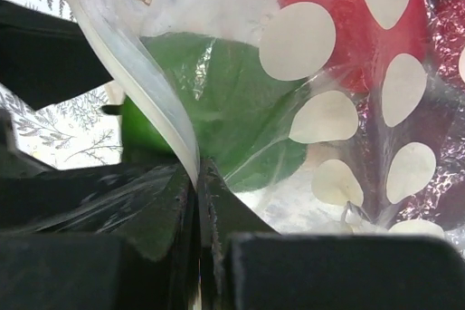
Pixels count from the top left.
the glossy green plastic pepper at pixel x=242, y=105 L/R of the jaws: right
the glossy green plastic pepper at pixel x=242, y=105 forward offset from the gripper tips along the gripper's axis: 2.3 cm
